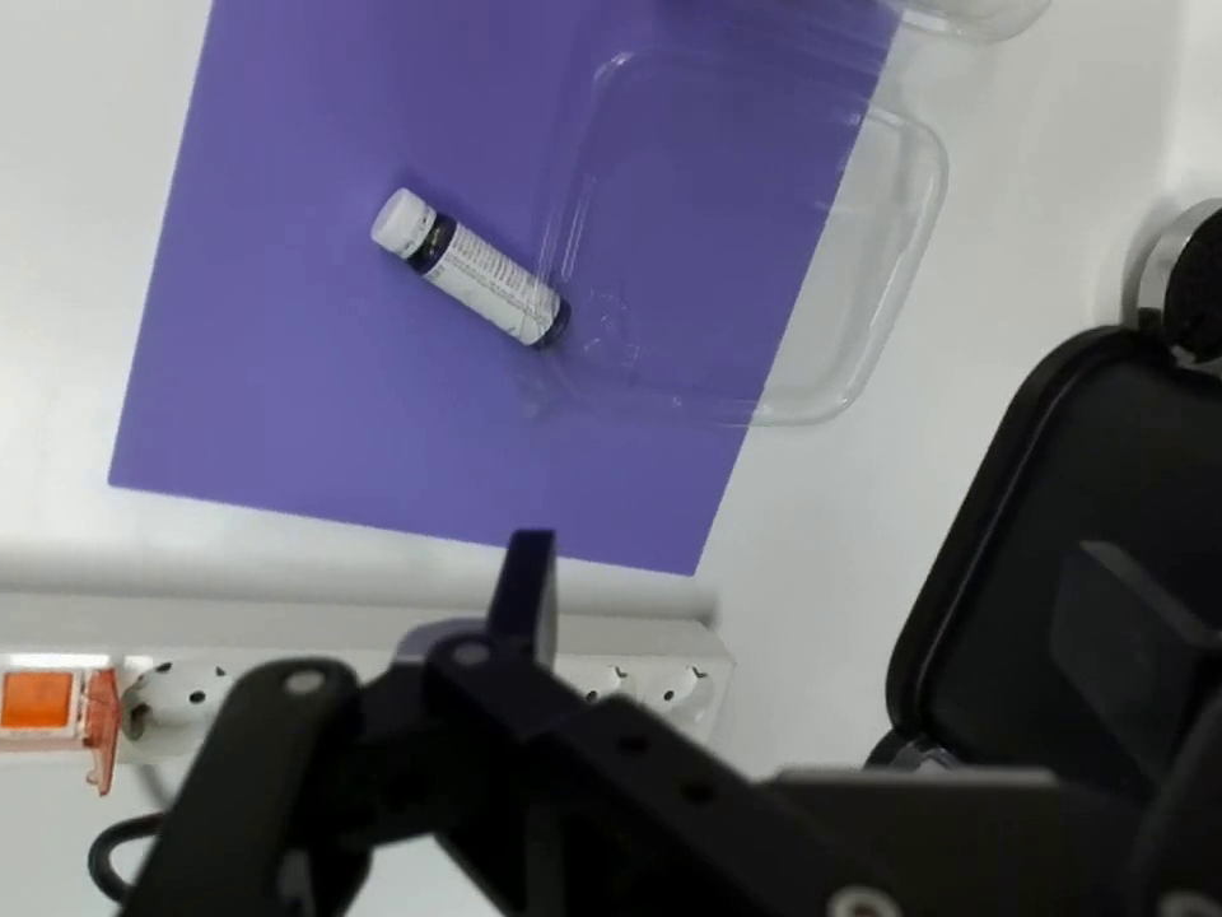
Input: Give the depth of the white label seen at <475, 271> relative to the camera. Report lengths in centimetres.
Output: about 34.3 centimetres
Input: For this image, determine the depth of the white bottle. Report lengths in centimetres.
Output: about 33.3 centimetres
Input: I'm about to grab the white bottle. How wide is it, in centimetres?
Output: about 2.4 centimetres
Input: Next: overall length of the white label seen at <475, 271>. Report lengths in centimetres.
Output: about 4.8 centimetres
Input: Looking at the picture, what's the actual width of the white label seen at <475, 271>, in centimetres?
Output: about 2.4 centimetres
